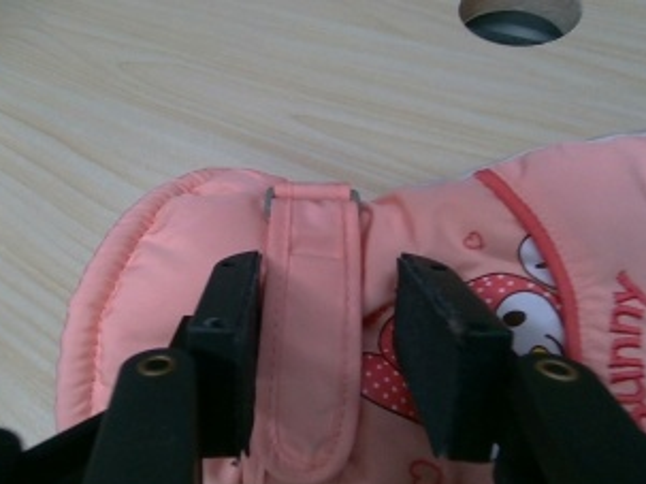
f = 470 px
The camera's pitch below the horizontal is 61°.
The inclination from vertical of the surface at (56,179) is 90°.
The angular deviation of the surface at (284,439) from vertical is 67°.
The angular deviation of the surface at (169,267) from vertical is 81°.
